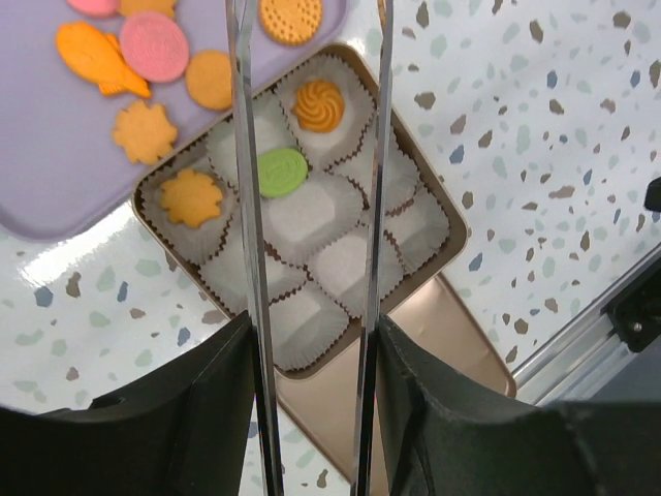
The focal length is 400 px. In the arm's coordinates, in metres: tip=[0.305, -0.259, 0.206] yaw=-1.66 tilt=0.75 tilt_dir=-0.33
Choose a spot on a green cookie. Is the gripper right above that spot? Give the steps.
Green cookie: at (283, 165)
Where the gripper would land: (275, 258)
Error right in the image: about 0.007 m
Error up in the image: about 0.070 m
Image right, in the arm's axes = (cos(yaw), sin(yaw)) = (cos(-1.66), sin(-1.66)) = (-0.089, -0.996)
Image up, in the arm's axes = (-sin(yaw), cos(yaw)) = (0.996, -0.089)
Move = error right * image right + error up * image up = 0.007 * (-0.089, -0.996) + 0.070 * (0.996, -0.089) = (0.069, -0.013) m
Target = tip + move = (0.305, -0.259) + (0.069, -0.013) = (0.374, -0.272) m
Length of the move = sqrt(0.069^2 + (-0.013)^2) = 0.070 m
Lined up (within 0.02 m)? 0.070 >= 0.02, so no
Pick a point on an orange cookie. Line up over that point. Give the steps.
Orange cookie: at (290, 21)
Where the gripper would land: (275, 258)
Error right in the image: about 0.014 m
Error up in the image: about 0.178 m
Image right, in the arm's axes = (cos(yaw), sin(yaw)) = (cos(-1.66), sin(-1.66)) = (-0.089, -0.996)
Image up, in the arm's axes = (-sin(yaw), cos(yaw)) = (0.996, -0.089)
Move = error right * image right + error up * image up = 0.014 * (-0.089, -0.996) + 0.178 * (0.996, -0.089) = (0.176, -0.030) m
Target = tip + move = (0.305, -0.259) + (0.176, -0.030) = (0.481, -0.289) m
Length of the move = sqrt(0.176^2 + (-0.030)^2) = 0.179 m
Lined up to begin with (within 0.02 m)? 0.179 >= 0.02, so no
